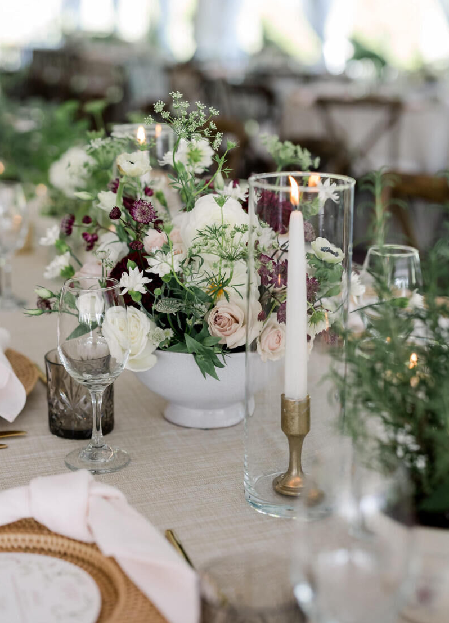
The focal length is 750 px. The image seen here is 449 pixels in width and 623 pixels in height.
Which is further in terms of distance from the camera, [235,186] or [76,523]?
[235,186]

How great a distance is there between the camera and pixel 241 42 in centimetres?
1205

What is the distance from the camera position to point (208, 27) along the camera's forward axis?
12.3 m

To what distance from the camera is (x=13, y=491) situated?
61cm

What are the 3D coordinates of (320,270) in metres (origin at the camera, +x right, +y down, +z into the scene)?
(0.09, -0.04, 0.66)

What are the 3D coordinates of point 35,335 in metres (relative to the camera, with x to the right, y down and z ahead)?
(-0.30, 0.04, 1.18)

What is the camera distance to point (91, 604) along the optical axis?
20.5 inches

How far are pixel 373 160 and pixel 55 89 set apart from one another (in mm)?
3795

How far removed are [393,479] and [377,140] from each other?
4.20m

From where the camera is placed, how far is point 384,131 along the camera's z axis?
436 centimetres

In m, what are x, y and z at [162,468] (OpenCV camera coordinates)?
(-0.06, 0.16, 0.76)

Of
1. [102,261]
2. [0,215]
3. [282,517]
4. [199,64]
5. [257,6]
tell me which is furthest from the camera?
[257,6]

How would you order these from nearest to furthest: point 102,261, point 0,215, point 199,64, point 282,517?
point 282,517, point 102,261, point 0,215, point 199,64

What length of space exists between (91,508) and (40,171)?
1801 millimetres

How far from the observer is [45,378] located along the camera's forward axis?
977mm

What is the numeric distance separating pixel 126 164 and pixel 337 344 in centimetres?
33

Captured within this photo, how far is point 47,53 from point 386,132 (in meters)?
5.93

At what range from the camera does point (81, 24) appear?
1343 cm

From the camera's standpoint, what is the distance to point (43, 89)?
7.22 metres

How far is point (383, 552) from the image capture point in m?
0.41

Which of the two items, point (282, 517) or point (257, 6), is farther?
point (257, 6)

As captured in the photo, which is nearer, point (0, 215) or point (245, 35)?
point (0, 215)

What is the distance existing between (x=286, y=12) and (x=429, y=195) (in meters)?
9.31
